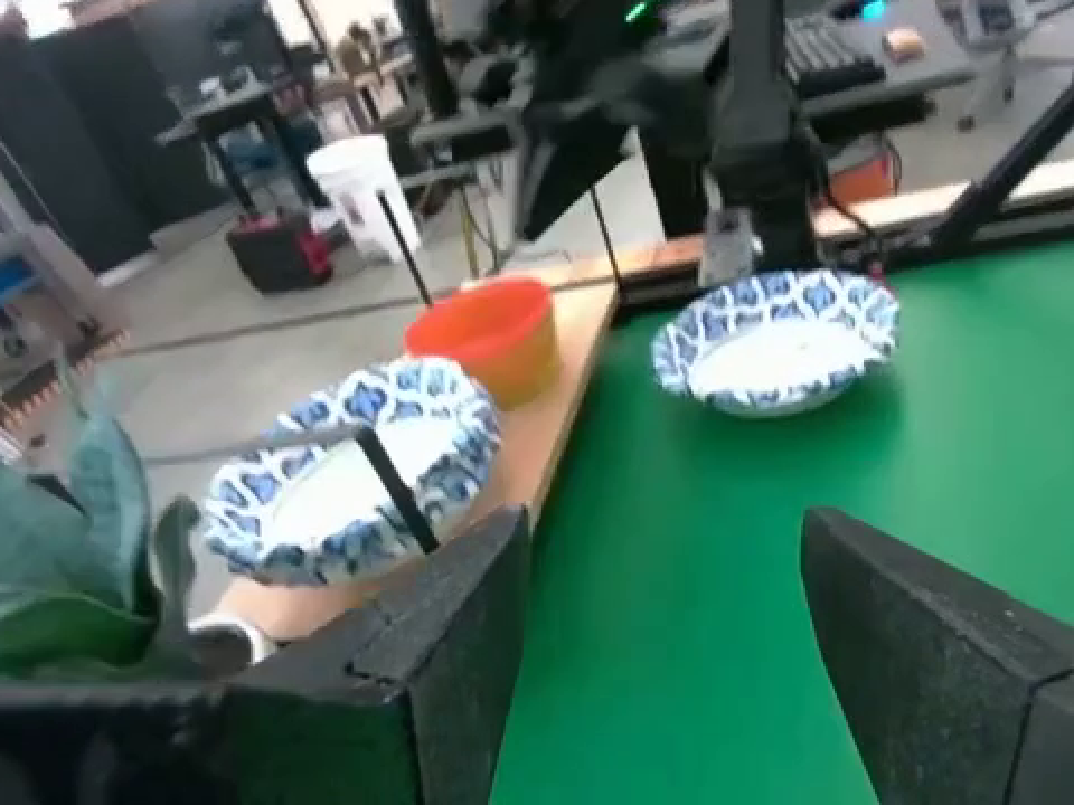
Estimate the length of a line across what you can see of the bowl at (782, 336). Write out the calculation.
Actual size: about 17.6 cm
Opposite edges: (651, 350), (895, 338)
Size in the image = sqrt((895 - 651)^2 + (350 - 338)^2) = 244 px
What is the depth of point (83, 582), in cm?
33.3
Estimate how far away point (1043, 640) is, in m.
0.07
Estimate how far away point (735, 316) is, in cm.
61.2
